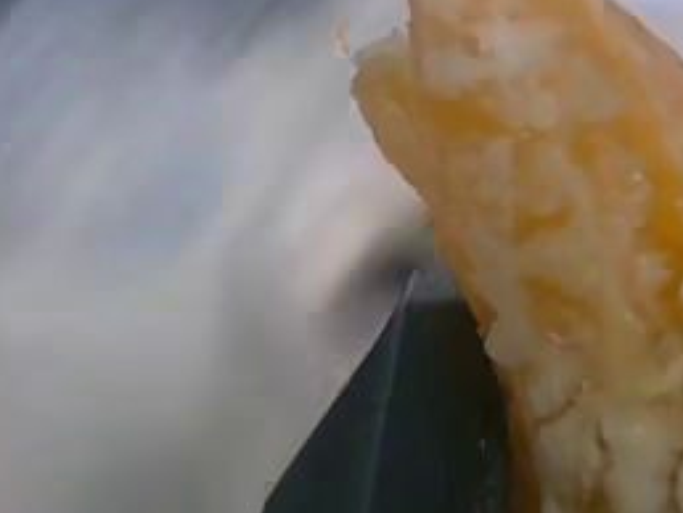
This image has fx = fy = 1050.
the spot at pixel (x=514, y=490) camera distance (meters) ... 0.071
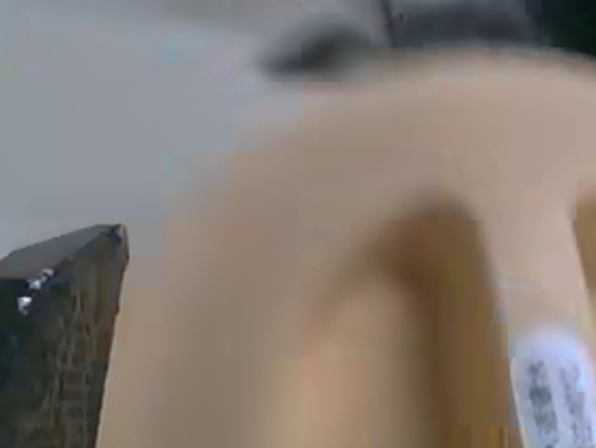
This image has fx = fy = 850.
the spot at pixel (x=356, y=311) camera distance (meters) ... 0.117
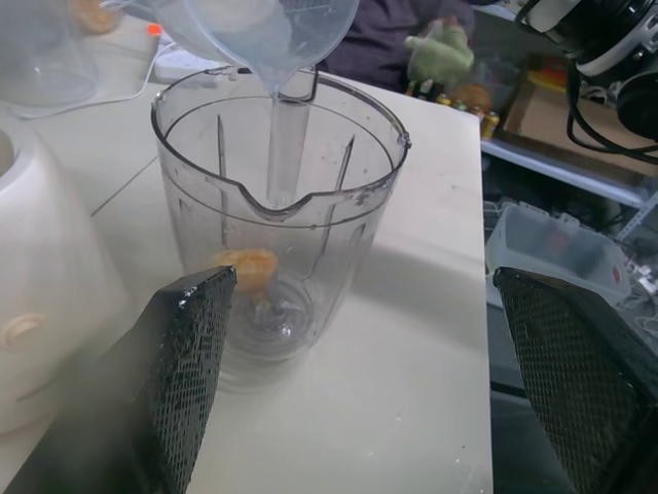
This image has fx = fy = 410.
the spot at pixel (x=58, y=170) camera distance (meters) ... 0.209
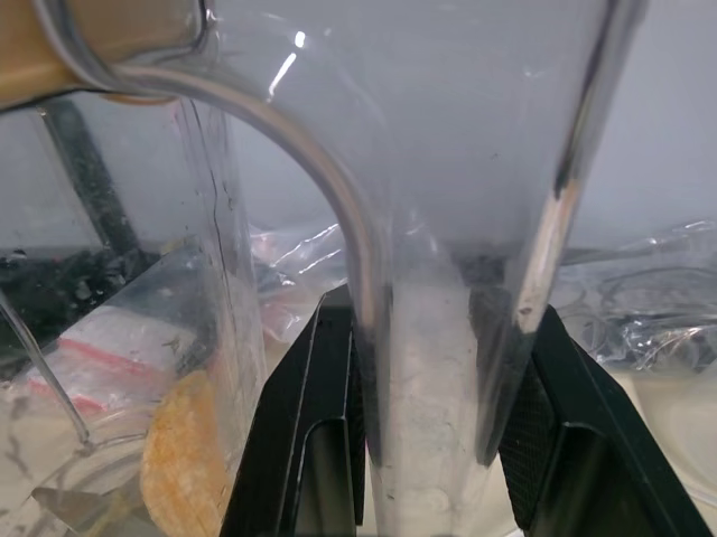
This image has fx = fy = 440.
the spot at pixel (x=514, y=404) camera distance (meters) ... 0.069
